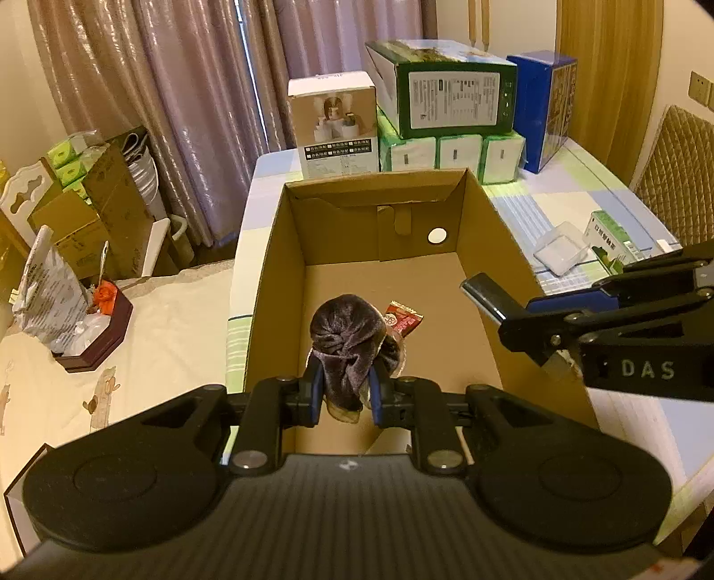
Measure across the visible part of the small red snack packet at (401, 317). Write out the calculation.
Physical span ~ 4.1 cm
Opposite edges: (387, 306), (415, 328)
Span in pixels = sqrt((415 - 387)**2 + (328 - 306)**2) = 36 px
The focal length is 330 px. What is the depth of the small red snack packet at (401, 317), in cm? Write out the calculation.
Distance = focal length * physical span / span in pixels = 330 * 4.1 / 36 = 37.6 cm
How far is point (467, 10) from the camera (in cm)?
81.7
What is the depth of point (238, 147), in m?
1.455
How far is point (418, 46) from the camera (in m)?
0.488
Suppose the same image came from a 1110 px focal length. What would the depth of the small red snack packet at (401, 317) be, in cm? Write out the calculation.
Distance = focal length * physical span / span in pixels = 1110 * 4.1 / 36 = 126.4 cm
